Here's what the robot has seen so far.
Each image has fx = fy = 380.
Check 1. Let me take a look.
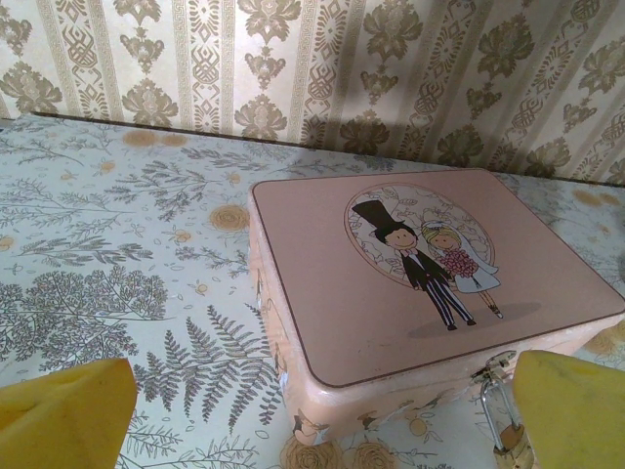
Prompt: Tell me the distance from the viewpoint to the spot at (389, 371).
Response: 0.203 m.

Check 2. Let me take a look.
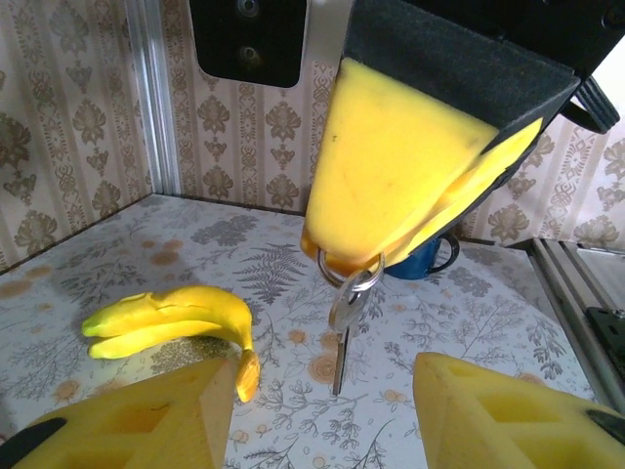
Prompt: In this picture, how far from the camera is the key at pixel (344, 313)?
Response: 0.083 m.

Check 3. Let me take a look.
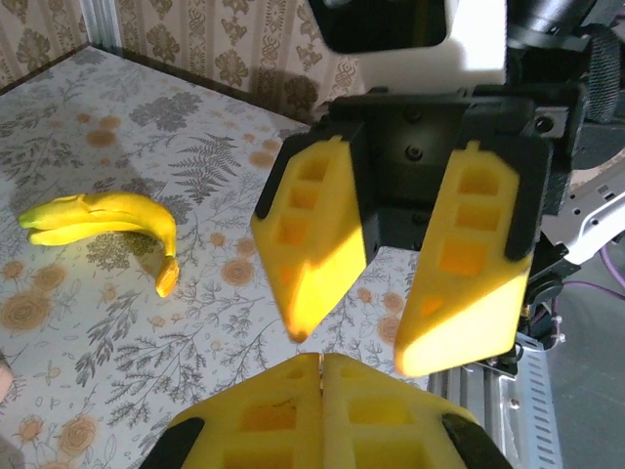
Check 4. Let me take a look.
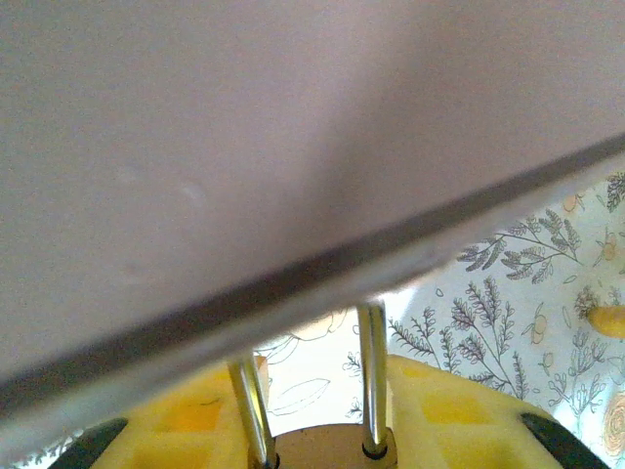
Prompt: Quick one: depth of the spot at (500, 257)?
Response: 0.157 m.

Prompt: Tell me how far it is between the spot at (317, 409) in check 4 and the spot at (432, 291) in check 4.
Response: 0.058 m.

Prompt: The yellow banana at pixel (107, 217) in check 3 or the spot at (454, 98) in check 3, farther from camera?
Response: The yellow banana at pixel (107, 217) in check 3.

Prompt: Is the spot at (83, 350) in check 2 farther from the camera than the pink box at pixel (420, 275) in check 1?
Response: Yes.

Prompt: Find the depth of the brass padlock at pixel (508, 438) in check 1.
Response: 0.250 m.

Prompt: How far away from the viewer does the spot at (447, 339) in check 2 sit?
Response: 0.426 m.

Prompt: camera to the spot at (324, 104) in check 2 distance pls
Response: 0.666 m.

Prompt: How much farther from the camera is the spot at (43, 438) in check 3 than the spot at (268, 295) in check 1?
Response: 0.049 m.

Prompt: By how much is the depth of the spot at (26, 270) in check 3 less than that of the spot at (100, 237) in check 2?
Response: 0.187 m.

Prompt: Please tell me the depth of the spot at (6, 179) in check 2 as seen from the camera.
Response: 0.501 m.

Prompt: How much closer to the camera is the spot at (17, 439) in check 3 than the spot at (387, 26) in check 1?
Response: 0.115 m.

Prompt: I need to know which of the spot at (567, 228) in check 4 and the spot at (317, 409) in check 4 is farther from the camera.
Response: The spot at (567, 228) in check 4.

